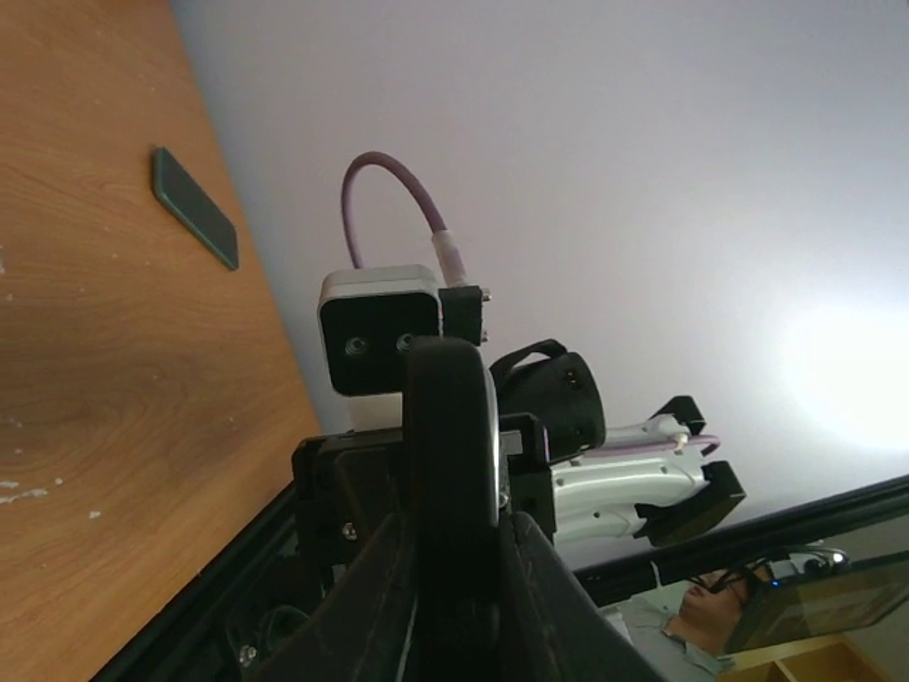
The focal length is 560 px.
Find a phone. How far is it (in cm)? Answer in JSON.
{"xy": [178, 192], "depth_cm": 57.0}
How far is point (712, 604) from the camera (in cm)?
77.7
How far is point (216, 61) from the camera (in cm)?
78.3
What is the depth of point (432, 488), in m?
0.088
